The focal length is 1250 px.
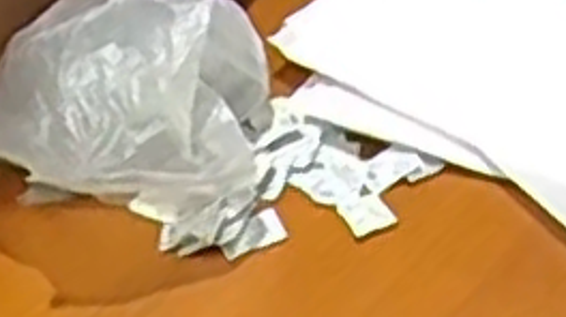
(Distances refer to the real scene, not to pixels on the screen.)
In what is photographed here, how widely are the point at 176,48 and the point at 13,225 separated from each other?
17.3 cm

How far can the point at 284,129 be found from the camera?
0.858 m

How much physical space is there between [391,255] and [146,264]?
15.5 cm

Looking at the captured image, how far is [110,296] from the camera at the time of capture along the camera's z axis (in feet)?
2.561

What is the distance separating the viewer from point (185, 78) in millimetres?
752

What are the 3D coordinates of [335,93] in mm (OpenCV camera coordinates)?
(37, -46, 872)

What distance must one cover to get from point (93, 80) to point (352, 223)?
7.31 inches

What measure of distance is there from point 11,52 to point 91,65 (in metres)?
0.063

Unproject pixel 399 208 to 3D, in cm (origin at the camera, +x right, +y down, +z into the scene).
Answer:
(7.5, 3.2, 80.2)

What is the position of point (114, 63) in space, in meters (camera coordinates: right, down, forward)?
(-0.101, -0.057, 0.767)

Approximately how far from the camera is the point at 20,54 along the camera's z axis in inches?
31.11

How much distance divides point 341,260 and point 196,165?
4.24 inches

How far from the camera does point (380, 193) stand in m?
0.815

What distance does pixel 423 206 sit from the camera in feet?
2.611

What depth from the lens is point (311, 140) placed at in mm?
850

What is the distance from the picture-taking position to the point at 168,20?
0.765m

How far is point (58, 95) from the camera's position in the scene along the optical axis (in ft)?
2.479

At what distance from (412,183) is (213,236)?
13.5 cm
